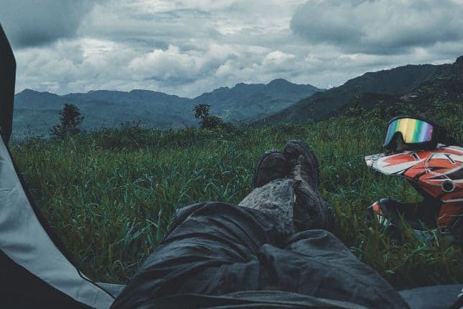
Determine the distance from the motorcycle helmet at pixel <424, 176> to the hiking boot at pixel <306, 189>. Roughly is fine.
0.3 m
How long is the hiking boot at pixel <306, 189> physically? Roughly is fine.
0.3 m
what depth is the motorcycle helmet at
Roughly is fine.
1.3 m
